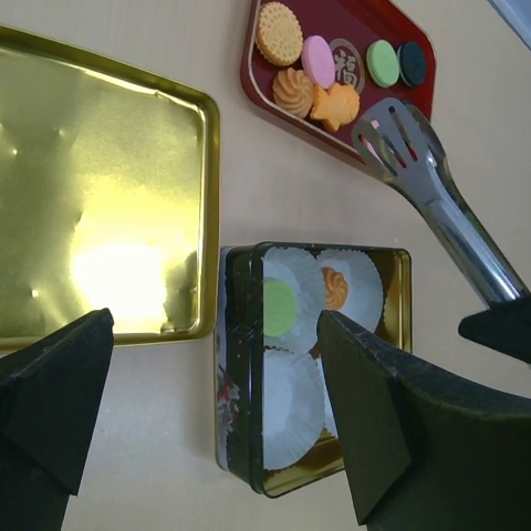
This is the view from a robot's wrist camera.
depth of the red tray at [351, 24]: 41.0 centimeters.
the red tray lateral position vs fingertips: 12.1 centimeters right.
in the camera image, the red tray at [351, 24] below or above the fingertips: Above.
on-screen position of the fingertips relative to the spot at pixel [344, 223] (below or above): Below.
